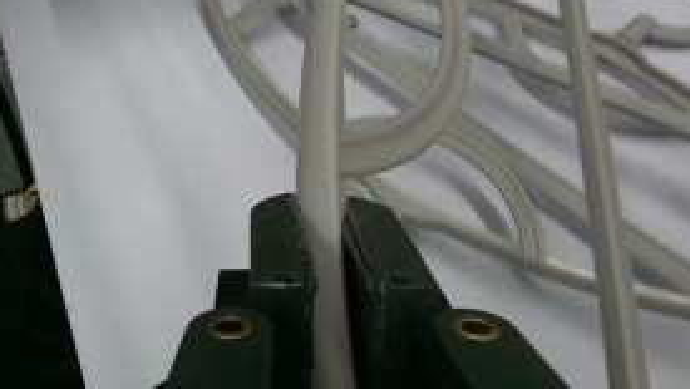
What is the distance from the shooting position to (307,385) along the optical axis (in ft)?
0.259

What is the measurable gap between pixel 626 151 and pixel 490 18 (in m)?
0.111

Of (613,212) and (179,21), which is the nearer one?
(613,212)

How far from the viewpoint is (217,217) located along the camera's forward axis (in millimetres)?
265

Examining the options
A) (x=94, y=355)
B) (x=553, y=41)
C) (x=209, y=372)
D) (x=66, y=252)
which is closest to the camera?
(x=209, y=372)

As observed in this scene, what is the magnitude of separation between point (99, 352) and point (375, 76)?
20.6cm

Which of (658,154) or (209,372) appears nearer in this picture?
(209,372)

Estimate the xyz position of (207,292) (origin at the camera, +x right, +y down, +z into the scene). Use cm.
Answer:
(-6.4, 4.5, 24.3)

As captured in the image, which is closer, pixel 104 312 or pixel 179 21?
pixel 104 312

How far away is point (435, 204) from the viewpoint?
10.65 inches

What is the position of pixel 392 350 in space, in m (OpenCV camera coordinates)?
(0.006, 0.022, 0.077)

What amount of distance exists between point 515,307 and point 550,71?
0.447ft

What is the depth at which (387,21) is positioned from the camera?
1.116ft

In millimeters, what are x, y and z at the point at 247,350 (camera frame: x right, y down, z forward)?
(-12, 19, 65)

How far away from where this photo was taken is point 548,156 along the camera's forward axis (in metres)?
0.287

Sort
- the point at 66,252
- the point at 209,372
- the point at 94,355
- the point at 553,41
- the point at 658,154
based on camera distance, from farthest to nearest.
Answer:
the point at 553,41 > the point at 658,154 > the point at 66,252 > the point at 94,355 > the point at 209,372

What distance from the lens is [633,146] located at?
0.289 m

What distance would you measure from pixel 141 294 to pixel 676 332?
227 mm

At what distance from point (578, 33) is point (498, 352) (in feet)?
0.967

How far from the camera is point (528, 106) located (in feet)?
0.995

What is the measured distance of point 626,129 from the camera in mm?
295

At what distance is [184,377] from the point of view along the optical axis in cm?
6.0
